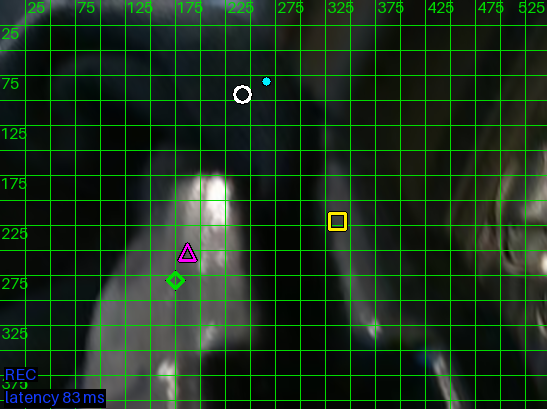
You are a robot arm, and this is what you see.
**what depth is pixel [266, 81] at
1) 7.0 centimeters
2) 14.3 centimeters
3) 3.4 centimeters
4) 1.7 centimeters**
1

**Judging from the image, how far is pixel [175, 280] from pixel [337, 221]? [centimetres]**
1.5 centimeters

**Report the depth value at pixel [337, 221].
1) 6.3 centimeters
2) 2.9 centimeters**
1

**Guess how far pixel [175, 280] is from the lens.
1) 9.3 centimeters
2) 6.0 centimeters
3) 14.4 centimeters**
2

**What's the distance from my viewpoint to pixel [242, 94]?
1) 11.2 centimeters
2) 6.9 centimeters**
2

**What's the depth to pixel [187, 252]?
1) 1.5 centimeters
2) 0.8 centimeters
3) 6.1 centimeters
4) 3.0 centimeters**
3

